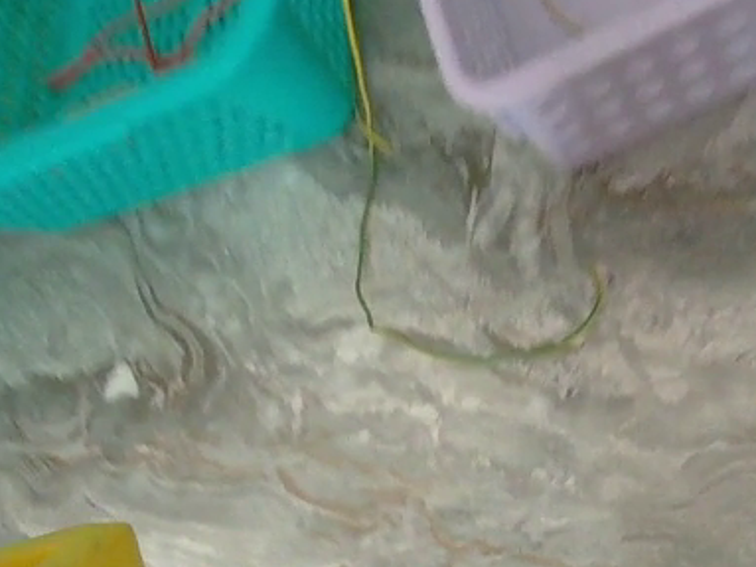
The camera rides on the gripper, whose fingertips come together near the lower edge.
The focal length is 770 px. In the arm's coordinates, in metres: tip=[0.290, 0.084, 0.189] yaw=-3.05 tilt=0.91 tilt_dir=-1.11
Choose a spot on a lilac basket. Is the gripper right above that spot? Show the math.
Lilac basket: pixel (725, 8)
Going straight down, the gripper lands at: (718, 563)
Offset right in the picture: about 0.034 m
Offset up in the picture: about 0.141 m
Picture right, in the arm's axes = (cos(yaw), sin(yaw)) = (cos(-3.05), sin(-3.05)) = (-0.996, -0.091)
Picture up, in the arm's axes = (-sin(yaw), cos(yaw)) = (0.091, -0.996)
Move = offset right * picture right + offset up * picture up = 0.034 * (-0.996, -0.091) + 0.141 * (0.091, -0.996) = (-0.021, -0.144) m
New position = tip + move = (0.290, 0.084) + (-0.021, -0.144) = (0.269, -0.060) m
Distance to move = sqrt((-0.021)^2 + (-0.144)^2) = 0.146 m
Lined up (within 0.02 m)? 0.146 >= 0.02, so no
